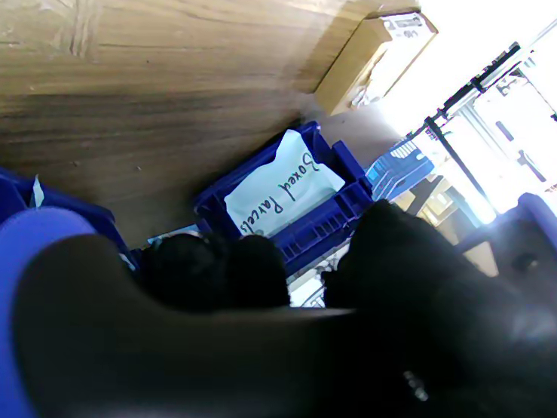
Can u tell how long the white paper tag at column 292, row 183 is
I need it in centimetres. 12.4 cm
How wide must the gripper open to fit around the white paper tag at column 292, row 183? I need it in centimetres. 8.1 cm
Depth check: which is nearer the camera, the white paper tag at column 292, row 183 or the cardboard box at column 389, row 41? The cardboard box
